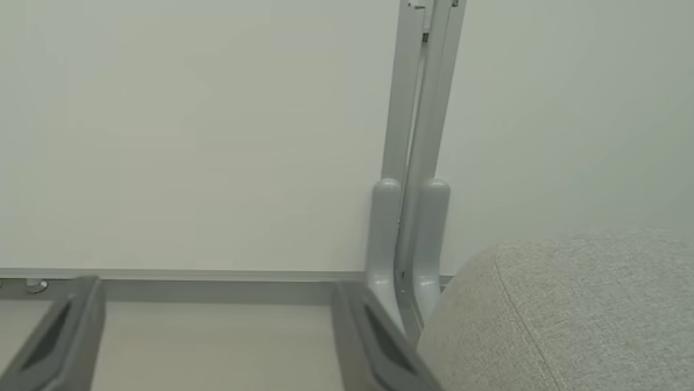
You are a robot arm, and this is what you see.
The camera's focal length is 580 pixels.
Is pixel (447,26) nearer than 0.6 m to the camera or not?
no
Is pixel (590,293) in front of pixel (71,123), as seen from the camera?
yes
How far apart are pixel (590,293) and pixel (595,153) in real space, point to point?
approx. 0.481 m
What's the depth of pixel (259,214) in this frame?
approx. 0.851 m
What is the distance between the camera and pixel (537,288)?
approx. 0.448 m
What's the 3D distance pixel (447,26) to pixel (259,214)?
approx. 0.347 m
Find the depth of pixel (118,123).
approx. 0.765 m
